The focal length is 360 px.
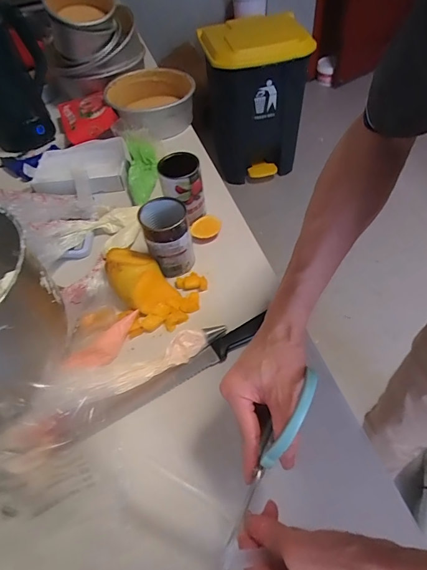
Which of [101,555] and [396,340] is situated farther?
[396,340]

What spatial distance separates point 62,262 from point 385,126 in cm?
53.4

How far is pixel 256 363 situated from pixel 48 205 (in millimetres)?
514

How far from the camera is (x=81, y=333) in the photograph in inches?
20.77

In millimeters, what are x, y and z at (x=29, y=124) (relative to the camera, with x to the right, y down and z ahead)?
(-431, -376, 846)

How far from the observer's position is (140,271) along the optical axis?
1.820ft

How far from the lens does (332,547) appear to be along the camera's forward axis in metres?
0.265

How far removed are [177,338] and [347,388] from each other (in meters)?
1.397

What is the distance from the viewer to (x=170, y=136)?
86.7 cm

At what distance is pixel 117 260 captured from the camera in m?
0.550

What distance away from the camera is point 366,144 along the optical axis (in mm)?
368

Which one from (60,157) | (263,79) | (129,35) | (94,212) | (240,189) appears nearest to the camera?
(94,212)

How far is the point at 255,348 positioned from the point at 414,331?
5.280 ft

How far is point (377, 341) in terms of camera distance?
169.0cm

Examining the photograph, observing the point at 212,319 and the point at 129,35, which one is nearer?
the point at 212,319

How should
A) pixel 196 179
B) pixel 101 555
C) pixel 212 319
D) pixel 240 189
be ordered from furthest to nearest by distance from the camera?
1. pixel 240 189
2. pixel 196 179
3. pixel 212 319
4. pixel 101 555

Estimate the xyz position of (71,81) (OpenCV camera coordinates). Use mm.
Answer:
(-375, -538, 956)

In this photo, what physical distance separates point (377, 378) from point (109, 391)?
1.546m

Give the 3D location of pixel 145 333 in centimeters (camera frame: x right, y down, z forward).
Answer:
(-10.2, 7.3, 54.3)

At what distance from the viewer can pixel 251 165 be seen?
201.6 cm

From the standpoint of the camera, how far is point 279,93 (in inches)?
67.06

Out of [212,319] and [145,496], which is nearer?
[145,496]

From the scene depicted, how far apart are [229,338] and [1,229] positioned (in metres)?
0.339
